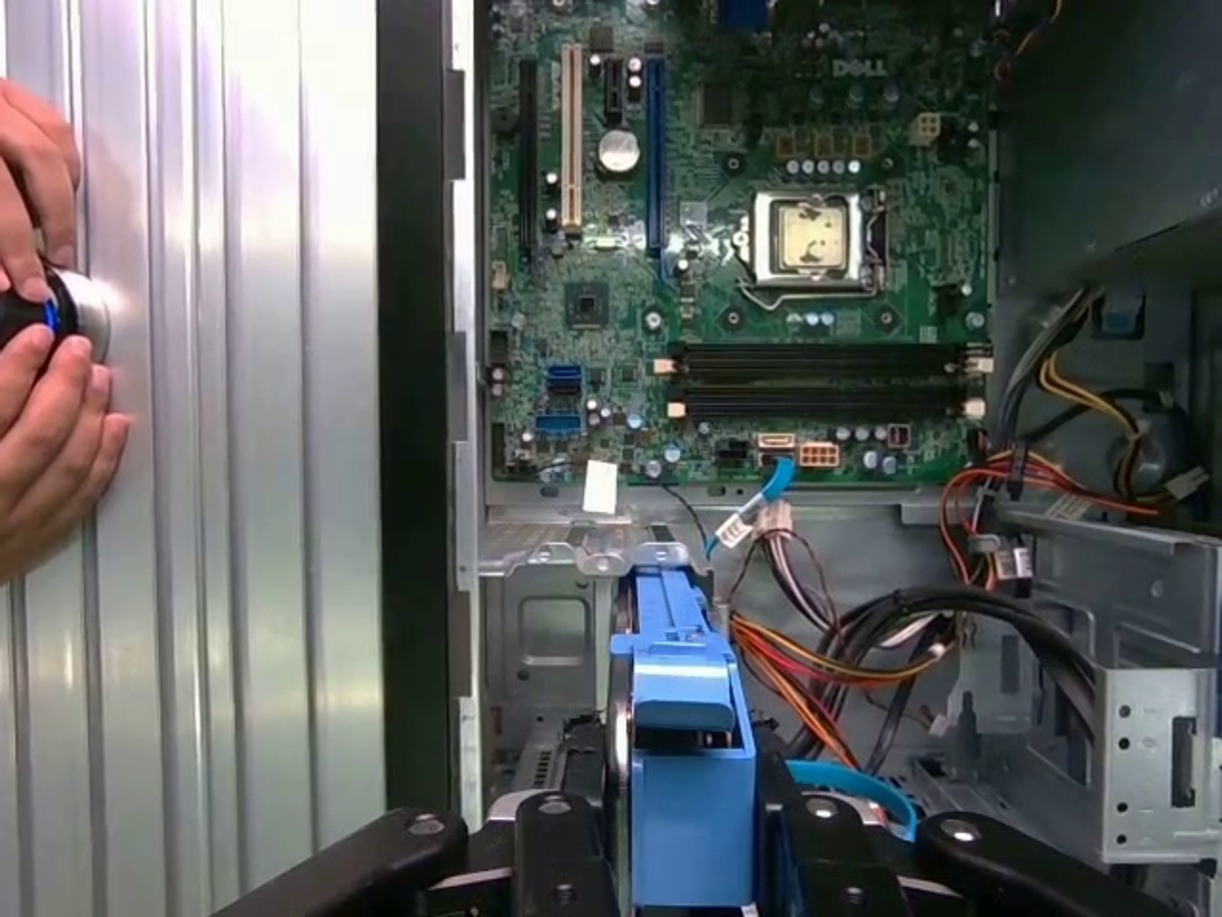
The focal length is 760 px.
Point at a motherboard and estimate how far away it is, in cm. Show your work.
Pixel: (739, 190)
Opposite edges: (489, 242), (990, 242)
Span in pixels = 990 - 489 = 501 px
Actual span: about 24.5 cm
Depth = focal length * actual span / span in pixels = 760 * 24.5 / 501 = 37.2 cm
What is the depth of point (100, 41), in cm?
38.5
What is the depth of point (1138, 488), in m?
0.373
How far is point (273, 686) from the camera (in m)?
0.395
